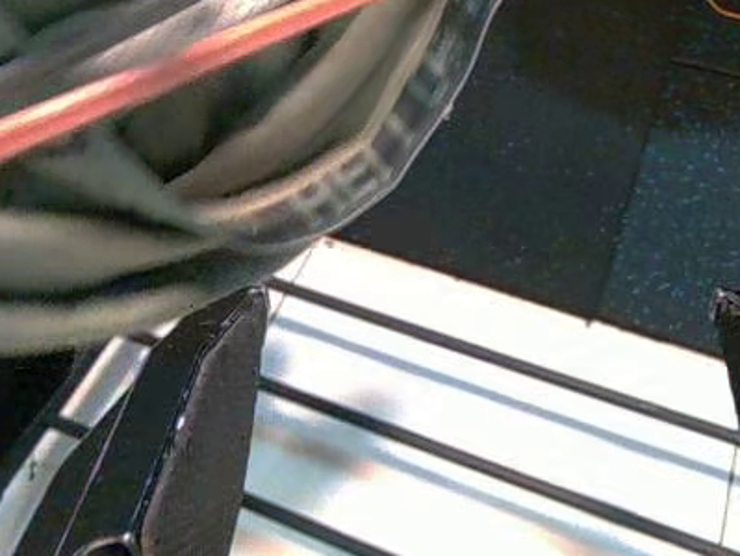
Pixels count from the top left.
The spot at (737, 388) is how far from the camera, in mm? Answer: 104 millimeters.
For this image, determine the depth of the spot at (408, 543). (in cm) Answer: 78.7 centimeters.
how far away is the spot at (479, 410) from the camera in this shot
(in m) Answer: 0.846 meters.
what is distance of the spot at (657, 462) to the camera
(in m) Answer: 0.797 meters.
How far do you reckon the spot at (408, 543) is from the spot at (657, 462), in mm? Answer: 275 millimeters.
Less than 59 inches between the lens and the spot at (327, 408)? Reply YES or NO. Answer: YES.
